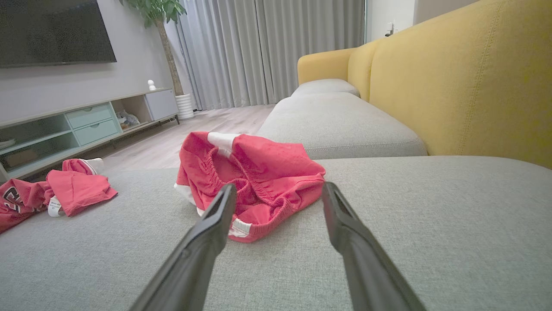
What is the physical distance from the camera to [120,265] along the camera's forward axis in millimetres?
241

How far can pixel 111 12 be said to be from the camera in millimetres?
2343

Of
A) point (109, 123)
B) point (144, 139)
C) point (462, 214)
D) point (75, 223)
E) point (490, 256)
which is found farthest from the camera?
point (144, 139)

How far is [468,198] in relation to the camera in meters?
0.27

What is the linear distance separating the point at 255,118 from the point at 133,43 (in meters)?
1.82

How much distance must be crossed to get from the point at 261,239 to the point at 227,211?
16.5cm

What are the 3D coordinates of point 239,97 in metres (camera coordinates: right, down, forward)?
(-0.660, -1.338, 3.774)

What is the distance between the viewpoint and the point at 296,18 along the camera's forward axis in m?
3.12

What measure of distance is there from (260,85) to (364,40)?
5.641 ft

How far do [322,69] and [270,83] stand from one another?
4.012ft

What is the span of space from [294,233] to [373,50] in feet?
5.22

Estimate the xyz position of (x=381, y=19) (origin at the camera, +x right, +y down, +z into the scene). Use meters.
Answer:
(1.107, -1.623, 2.194)

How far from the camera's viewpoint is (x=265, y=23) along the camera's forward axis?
126.71 inches

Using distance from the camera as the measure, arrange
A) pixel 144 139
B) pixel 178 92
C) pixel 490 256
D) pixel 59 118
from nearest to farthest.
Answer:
pixel 490 256
pixel 59 118
pixel 144 139
pixel 178 92

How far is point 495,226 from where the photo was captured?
0.23m

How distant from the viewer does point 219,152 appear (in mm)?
298

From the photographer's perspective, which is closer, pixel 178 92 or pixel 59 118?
pixel 59 118

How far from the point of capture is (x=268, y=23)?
3.21 metres

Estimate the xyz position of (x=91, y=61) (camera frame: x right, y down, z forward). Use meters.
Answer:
(-1.878, -1.131, 2.079)

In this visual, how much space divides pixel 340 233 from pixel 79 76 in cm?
296.8

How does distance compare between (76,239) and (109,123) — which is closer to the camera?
(76,239)

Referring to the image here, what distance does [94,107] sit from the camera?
1.89 metres

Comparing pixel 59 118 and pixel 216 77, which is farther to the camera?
pixel 216 77
